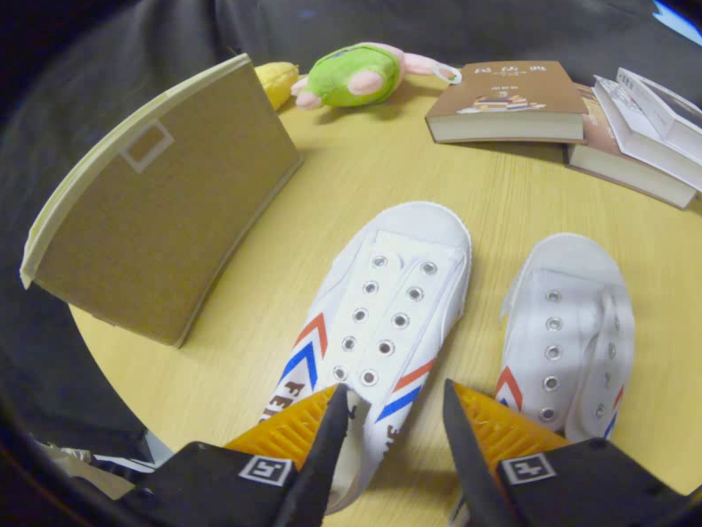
(1) What is the direct line distance between the spot at pixel <572, 144> and the yellow toy at <277, 81> in cm? Leave out the unit.
Solution: 46.5
(2) Tell me the distance from the viewpoint to the yellow toy at <277, 81>. [cm] Leave out the unit.
Solution: 40.7
(3) Seen from the camera, which is farther off, the spot at pixel <343, 341> or the spot at pixel <213, 208>?
Solution: spot at pixel <213, 208>
(4) Estimate the camera's range to the spot at pixel <178, 200>. [cm] Leave out the unit.
Solution: 21.3
(5) I'd like the distance from the camera to the spot at pixel <572, 144>. [cm] Leave out the unit.
Solution: 21.1
(6) Tell me how far into the scene the spot at pixel <598, 199> sits, measured from the camera. [cm] Leave out the unit.
Solution: 20.0
